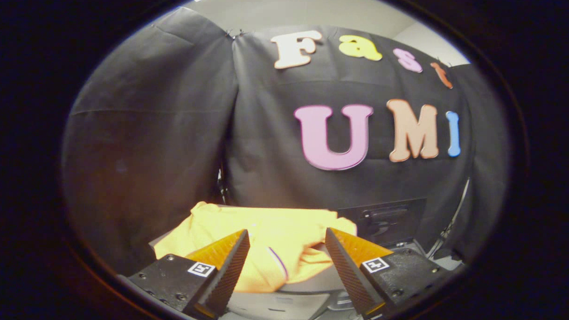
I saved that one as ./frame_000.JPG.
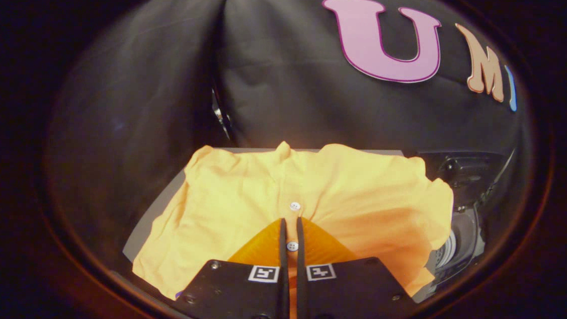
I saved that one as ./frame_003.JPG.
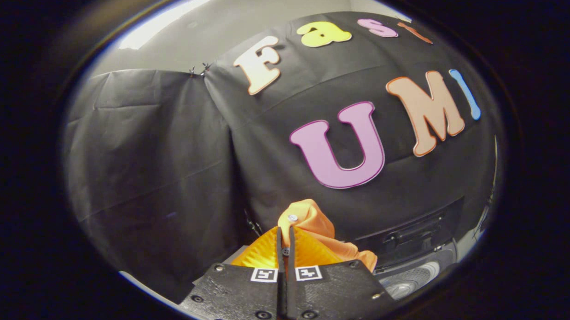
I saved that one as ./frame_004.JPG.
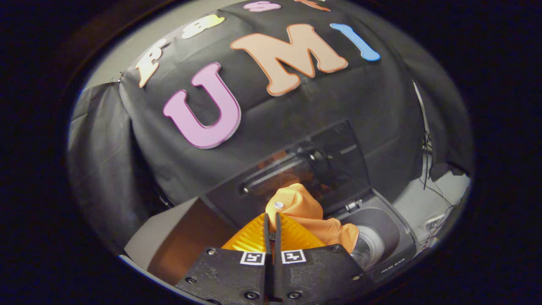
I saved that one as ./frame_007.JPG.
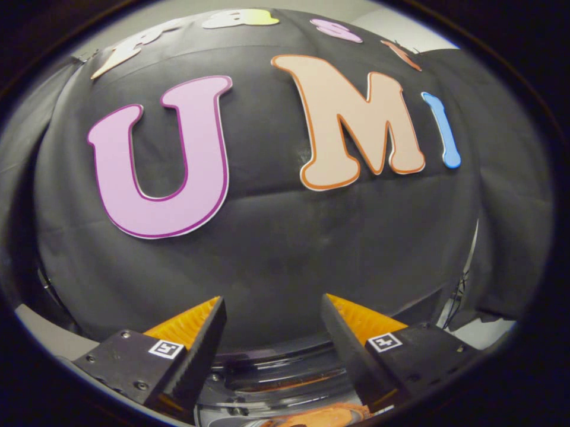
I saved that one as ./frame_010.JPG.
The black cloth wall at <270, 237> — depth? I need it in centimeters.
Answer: Roughly 30.5 cm from the viewpoint.
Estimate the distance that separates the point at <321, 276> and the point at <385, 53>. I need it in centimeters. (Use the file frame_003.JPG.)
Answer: Around 52.0 cm, point to point.
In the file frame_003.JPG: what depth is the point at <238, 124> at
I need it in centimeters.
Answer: I'd estimate 61.7 cm.
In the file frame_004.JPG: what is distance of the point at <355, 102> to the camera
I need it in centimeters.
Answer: About 43.8 cm.
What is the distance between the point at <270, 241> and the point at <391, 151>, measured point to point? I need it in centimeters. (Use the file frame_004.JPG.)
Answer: 49.9 cm
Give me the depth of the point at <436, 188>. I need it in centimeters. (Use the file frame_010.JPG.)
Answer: That's 39.6 cm.
